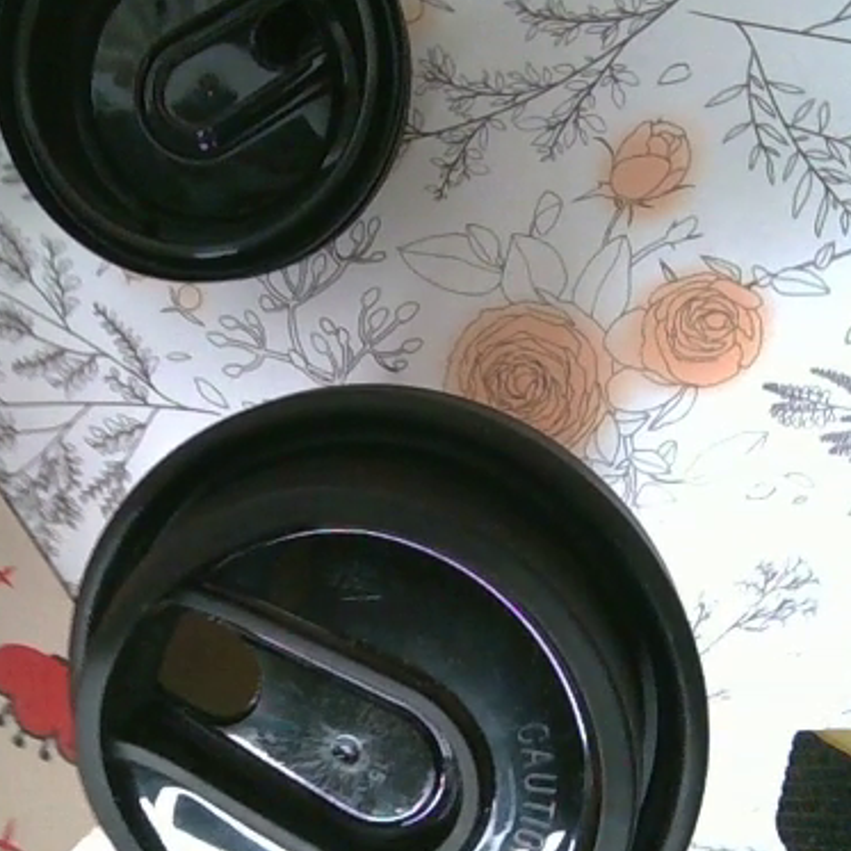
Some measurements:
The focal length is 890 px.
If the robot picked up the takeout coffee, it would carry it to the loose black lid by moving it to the left in the frame.
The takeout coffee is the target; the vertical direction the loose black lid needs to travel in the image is down.
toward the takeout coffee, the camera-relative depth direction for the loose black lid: closer
